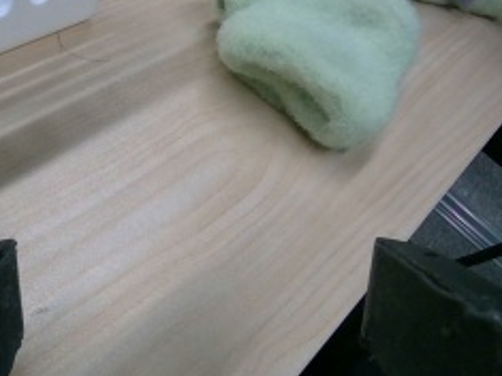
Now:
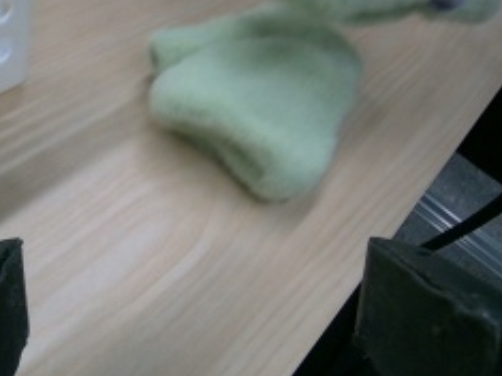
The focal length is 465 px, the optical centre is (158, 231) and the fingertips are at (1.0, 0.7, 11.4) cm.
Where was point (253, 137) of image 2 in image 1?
[323, 81]
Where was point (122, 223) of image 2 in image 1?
[189, 159]
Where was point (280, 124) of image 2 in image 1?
[349, 71]
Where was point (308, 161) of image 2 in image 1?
[373, 109]
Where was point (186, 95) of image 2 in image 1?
[259, 35]
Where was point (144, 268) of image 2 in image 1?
[210, 202]
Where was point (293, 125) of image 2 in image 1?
[360, 73]
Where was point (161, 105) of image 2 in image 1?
[231, 46]
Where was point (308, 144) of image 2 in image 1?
[373, 93]
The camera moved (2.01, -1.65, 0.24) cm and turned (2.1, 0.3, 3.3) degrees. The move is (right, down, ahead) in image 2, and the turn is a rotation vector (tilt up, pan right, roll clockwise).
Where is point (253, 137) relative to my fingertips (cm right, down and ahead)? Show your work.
Same point in image 1: (323, 81)
Lens distortion: small
Corrected for the turn = (323, 81) rotated by (-2.1, -0.3, -3.3) degrees = (310, 91)
Parallax in x = 310 - 253 = 57 px
Pixels from centre = 310 - 158 = 152 px
Depth = (focal length · move right - pixels from centre · move ahead) / parallax = (465 · 2.01 - 152 · 0.24) / 57 = (934.65 - 36.48) / 57 = 898.17 / 57 = 15.8 cm
Right of the camera = (x - centre x) · depth / focal length = (253 - 158) · 15.8 / 465 = 3.2 cm
Down from the camera = (y - centre y) · depth / focal length = (137 - 231) · 15.8 / 465 = -3.2 cm
Offset = (right, down, depth) - fingertips = (3.2, -3.2, 15.8) - (1.0, 0.7, 11.4) = (2.2, -3.9, 4.4) cm
Would closing now pinch that exact spot? no
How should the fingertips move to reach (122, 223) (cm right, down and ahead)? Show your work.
Same point in image 1: (189, 159)
Lens distortion: small
Corrected for the turn = (189, 159) rotated by (-2.1, -0.3, -3.3) degrees = (183, 175)
Parallax in x = 183 - 122 = 61 px
Pixels from centre = 183 - 158 = 25 px
Depth = (focal length · move right - pixels from centre · move ahead) / parallax = (465 · 2.01 - 25 · 0.24) / 61 = (934.65 - 6) / 61 = 928.65 / 61 = 15.2 cm
Right of the camera = (x - centre x) · depth / focal length = (122 - 158) · 15.2 / 465 = -1.2 cm
Down from the camera = (y - centre y) · depth / focal length = (223 - 231) · 15.2 / 465 = -0.3 cm
Offset = (right, down, depth) - fingertips = (-1.2, -0.3, 15.2) - (1.0, 0.7, 11.4) = (-2.2, -1.0, 3.8) cm
Would closing now pinch that exact spot? no
